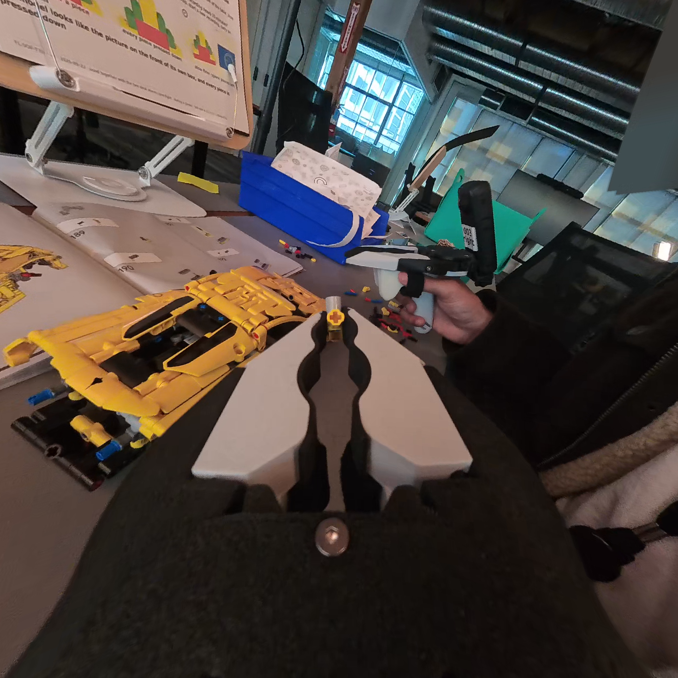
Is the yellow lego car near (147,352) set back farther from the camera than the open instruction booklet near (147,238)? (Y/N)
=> N
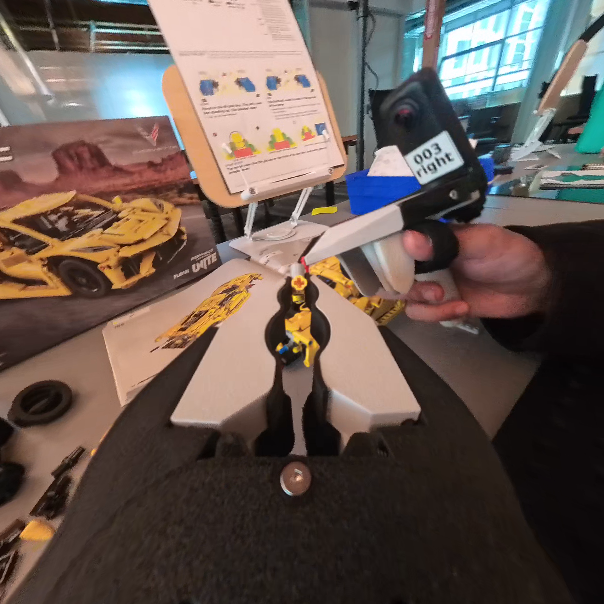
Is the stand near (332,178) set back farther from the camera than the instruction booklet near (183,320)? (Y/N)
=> Y
